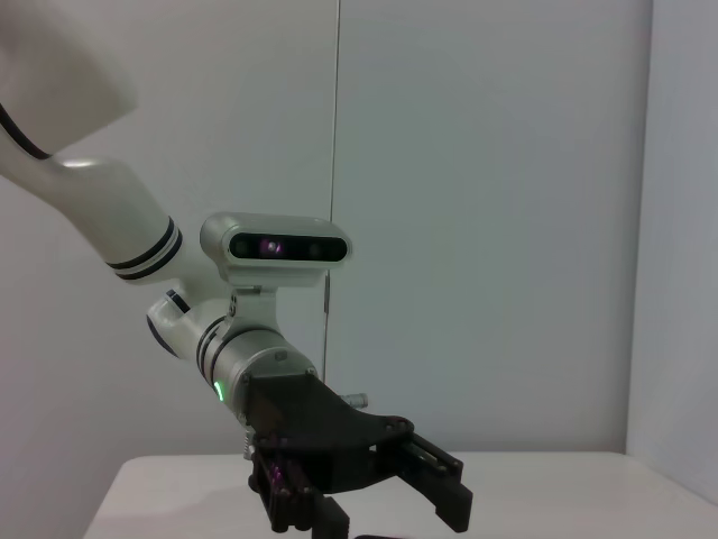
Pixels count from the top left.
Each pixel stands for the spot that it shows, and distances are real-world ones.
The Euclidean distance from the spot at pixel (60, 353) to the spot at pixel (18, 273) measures 0.097 m.
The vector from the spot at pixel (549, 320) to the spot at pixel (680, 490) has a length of 0.231 m.
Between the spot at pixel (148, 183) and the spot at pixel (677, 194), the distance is 0.602 m.
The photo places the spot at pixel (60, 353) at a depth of 0.757 m.
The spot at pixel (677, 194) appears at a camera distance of 0.794 m.
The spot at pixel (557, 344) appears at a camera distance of 0.837 m.
